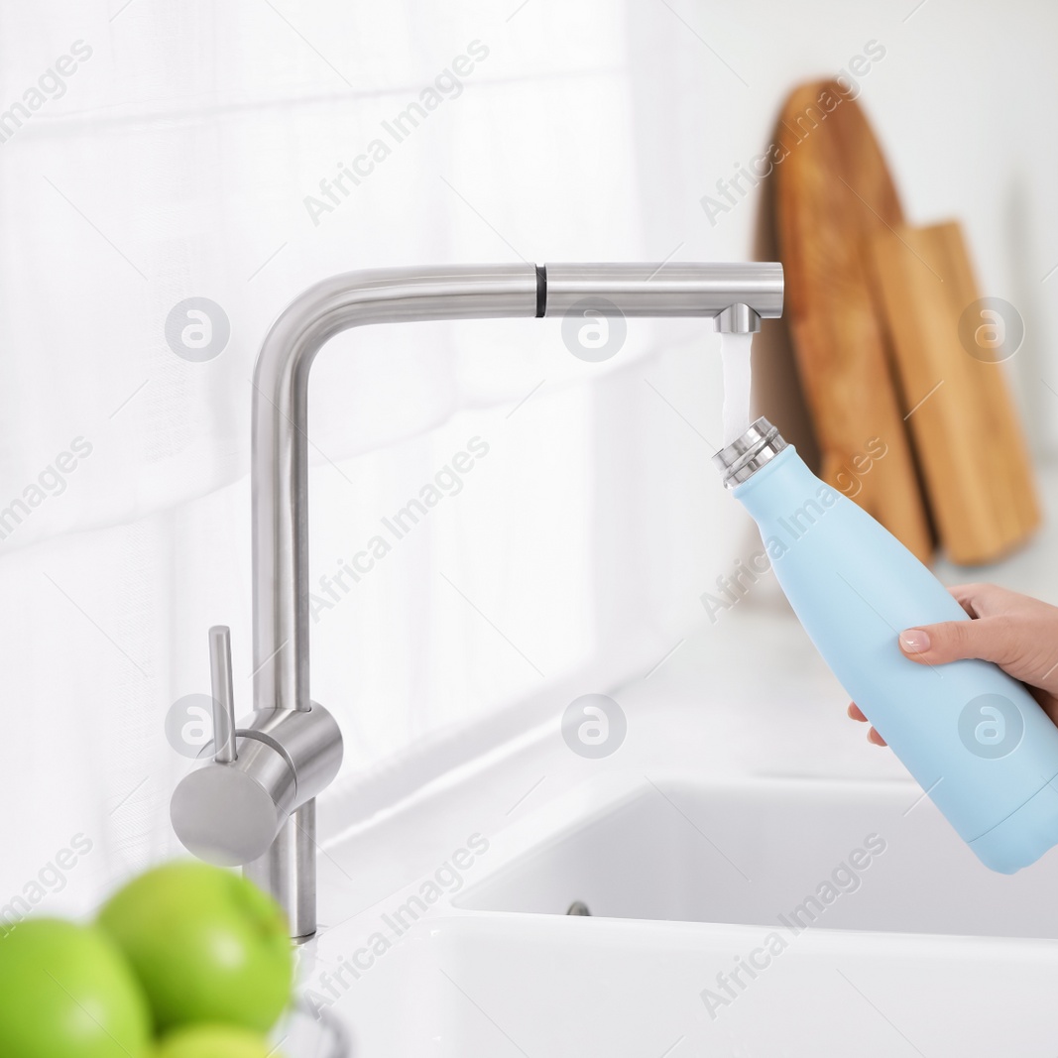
Distance of the green apple located at (x=203, y=946) relative to the light blue thermo bottle located at (x=900, y=692)?
1: 0.203 m 2: 0.048 m 3: 0.419 m 4: 0.099 m
3
The stainless steel faucet is bigger or the light blue thermo bottle is bigger?
1: the light blue thermo bottle 2: the stainless steel faucet
2
will need to grip the light blue thermo bottle, how wide is it
1: 0.103 m 2: 0.061 m
2
Does the green apple located at (x=203, y=946) fit in 0.04 m of space side to side?
1: Yes 2: No
2
